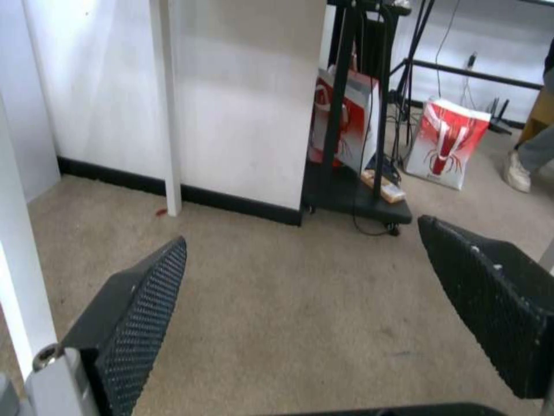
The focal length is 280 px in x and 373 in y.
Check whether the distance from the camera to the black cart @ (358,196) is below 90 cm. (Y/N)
N
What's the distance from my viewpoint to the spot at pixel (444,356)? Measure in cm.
71.6 cm
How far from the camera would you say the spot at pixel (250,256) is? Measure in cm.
87.1 cm
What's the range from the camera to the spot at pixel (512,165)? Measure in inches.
66.0 in
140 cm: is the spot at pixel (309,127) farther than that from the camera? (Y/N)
N
